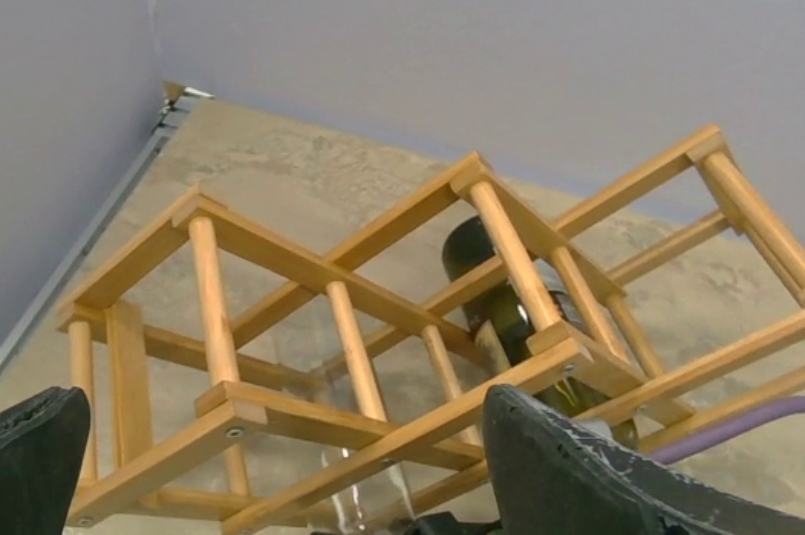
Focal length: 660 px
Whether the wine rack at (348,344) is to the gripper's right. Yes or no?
Yes
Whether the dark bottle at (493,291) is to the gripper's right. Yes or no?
Yes
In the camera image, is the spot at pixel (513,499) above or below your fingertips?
Below
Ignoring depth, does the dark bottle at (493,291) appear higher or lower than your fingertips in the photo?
Higher
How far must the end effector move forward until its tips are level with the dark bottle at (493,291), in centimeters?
23.7
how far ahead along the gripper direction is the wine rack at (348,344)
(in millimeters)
146
